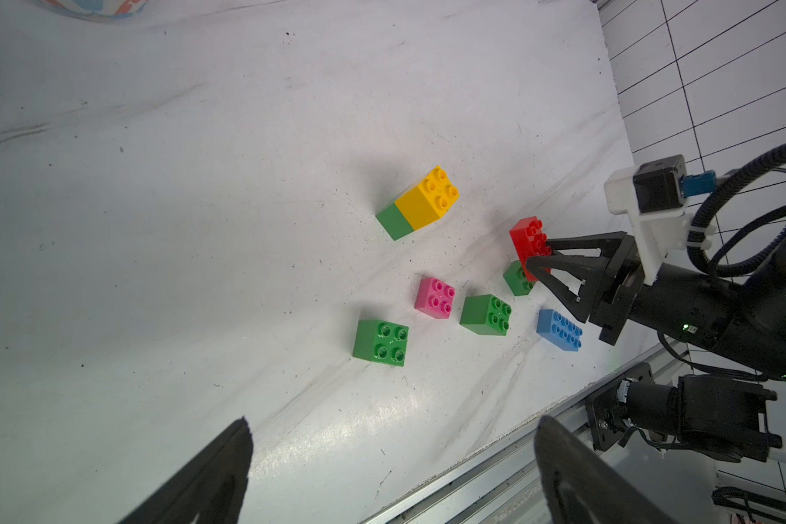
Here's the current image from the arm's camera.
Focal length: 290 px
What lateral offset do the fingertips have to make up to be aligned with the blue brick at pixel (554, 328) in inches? Right by 8.7 inches.
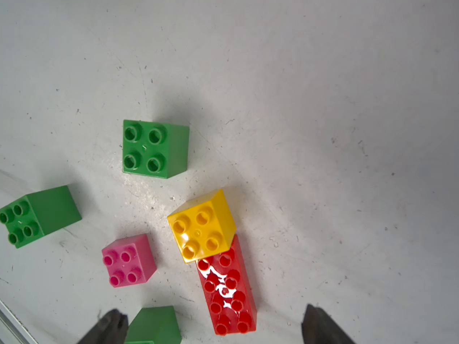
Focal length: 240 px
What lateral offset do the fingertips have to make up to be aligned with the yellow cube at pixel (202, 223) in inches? Left by 0.3 inches.
